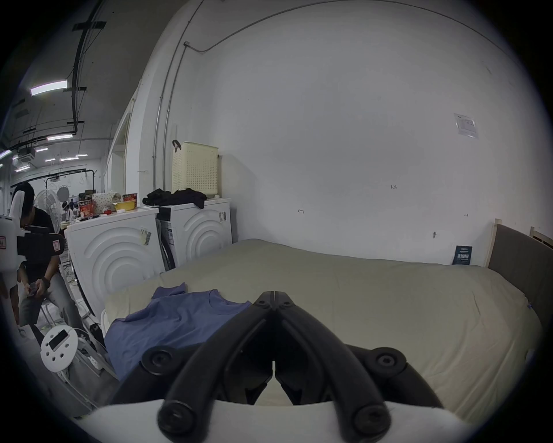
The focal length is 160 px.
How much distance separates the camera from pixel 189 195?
3.428 feet

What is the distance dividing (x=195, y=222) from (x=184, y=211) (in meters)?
0.12

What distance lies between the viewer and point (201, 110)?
5.125ft

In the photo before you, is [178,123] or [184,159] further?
[178,123]

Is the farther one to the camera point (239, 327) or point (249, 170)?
point (249, 170)

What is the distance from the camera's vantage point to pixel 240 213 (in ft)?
4.86

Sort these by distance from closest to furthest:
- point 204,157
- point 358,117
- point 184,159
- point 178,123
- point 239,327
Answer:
point 239,327 < point 358,117 < point 184,159 < point 204,157 < point 178,123

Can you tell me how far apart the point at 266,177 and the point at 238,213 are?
44.4 centimetres

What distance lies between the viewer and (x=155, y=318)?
403 mm

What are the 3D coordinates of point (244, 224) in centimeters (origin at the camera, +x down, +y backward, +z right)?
(2.4, -148.0, -29.9)

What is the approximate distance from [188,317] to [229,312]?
14.7 centimetres

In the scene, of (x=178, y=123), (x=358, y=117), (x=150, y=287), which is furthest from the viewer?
(x=178, y=123)

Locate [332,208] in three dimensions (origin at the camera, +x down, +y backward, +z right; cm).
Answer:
(-9.4, -107.5, 38.3)

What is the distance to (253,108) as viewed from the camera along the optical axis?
123.3cm

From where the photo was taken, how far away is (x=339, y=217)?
106.1cm

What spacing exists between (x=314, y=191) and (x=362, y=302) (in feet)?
2.60

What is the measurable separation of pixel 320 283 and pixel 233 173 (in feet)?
4.00

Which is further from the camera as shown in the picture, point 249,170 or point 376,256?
point 249,170

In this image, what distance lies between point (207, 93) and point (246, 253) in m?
1.94

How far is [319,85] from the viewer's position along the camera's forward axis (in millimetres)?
932

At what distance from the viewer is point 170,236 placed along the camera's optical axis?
0.90 meters

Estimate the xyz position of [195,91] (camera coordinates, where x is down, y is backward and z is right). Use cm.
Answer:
(-175.9, -156.9, -108.8)

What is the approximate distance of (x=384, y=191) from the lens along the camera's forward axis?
887 mm
